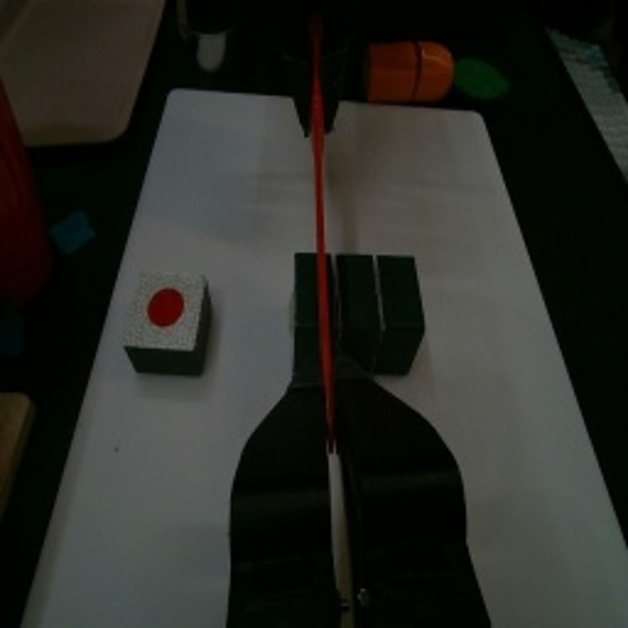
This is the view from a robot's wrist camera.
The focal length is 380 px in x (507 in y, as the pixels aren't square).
the sushi roll at [371, 307] depth (centimetres): 18
lens-to-white cutting board at [455, 246] distance (centimetres): 26
distance from camera to the orange toy at [405, 62] (centimetres): 32
nearest to cam (the spot at [467, 175]|the spot at [163, 268]): spot at [163, 268]
range the white cutting board at [455, 246] to the sushi roll at [371, 307] (centimetres): 11
